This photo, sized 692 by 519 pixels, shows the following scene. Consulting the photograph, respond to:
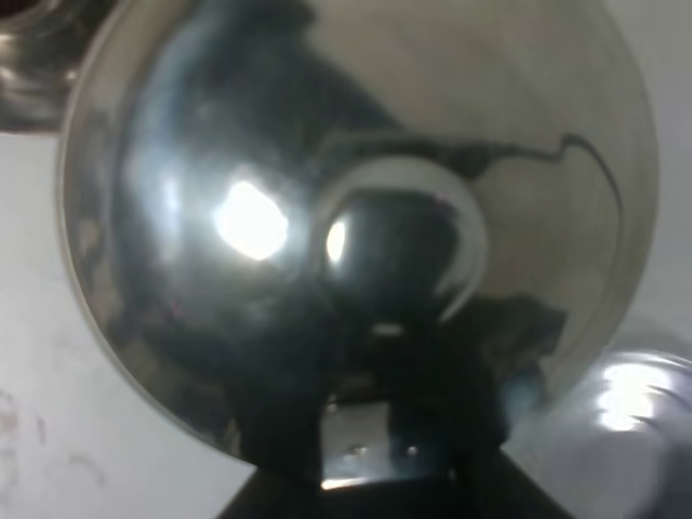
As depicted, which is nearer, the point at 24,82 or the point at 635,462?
the point at 24,82

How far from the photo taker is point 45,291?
0.195 m

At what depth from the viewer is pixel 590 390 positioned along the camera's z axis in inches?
8.69

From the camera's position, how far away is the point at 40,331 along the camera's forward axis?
19.6 centimetres

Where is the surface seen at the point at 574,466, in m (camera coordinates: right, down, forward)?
(0.076, 0.069, 0.224)

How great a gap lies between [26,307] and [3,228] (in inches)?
0.93

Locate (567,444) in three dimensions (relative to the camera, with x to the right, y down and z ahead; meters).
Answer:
(0.073, 0.062, 0.222)

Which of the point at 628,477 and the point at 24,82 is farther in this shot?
the point at 628,477

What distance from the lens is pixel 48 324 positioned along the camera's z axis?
0.645 ft

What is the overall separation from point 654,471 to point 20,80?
0.233m

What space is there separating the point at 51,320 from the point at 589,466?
179mm

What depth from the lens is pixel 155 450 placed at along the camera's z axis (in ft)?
0.675

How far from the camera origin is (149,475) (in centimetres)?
20.7

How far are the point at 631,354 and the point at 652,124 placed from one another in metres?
0.075

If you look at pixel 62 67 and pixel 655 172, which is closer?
pixel 62 67

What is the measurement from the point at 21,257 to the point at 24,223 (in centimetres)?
1.0

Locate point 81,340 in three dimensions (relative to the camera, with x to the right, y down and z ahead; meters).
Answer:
(-0.080, 0.024, 0.198)

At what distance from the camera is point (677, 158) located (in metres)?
0.214

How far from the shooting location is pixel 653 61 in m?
0.208

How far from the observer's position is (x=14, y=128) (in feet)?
0.610

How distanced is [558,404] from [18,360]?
0.169 meters
